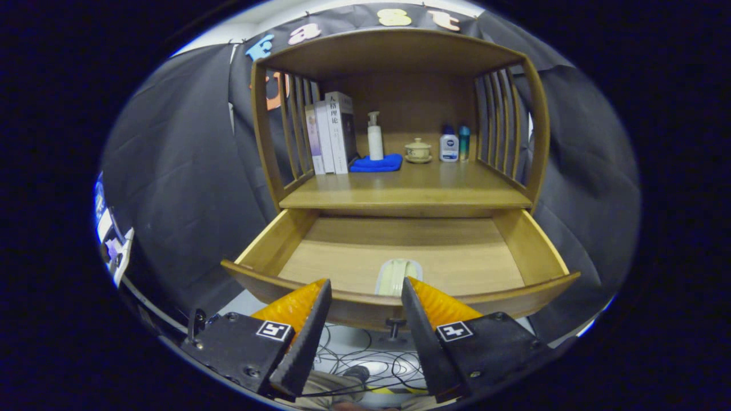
Could you estimate how far the spot at pixel <333, 227> is from the camera (centimetres)? 44.4 centimetres
Find the distance between the spot at pixel <465, 282> and the camera. Report lengths in centimetres. 26.5 centimetres
the camera and the spot at pixel <278, 108> less than 46 centimetres apart? no
At what distance from the camera does the spot at pixel <344, 155> appear (centimetres)? 47.4 centimetres
The spot at pixel <333, 227> and the spot at pixel <472, 256>: distance (centimetres)? 32.6 centimetres
Estimate, in the real 3D scene, the distance from the spot at pixel <465, 282> to the spot at pixel <278, 108>. Report lengths in centimetres. 112.2 centimetres
